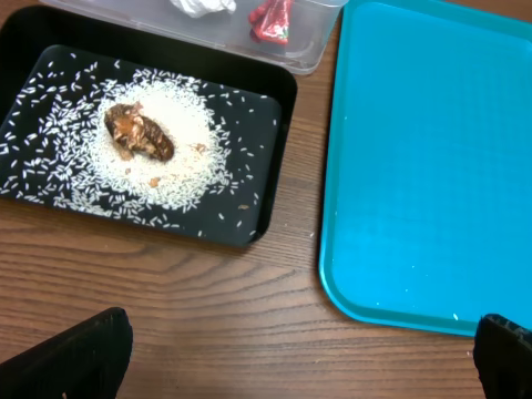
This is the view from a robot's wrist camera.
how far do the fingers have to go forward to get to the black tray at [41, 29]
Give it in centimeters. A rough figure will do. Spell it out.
thirty-one centimetres

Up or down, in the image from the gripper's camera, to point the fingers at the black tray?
up

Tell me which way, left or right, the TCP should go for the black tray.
left

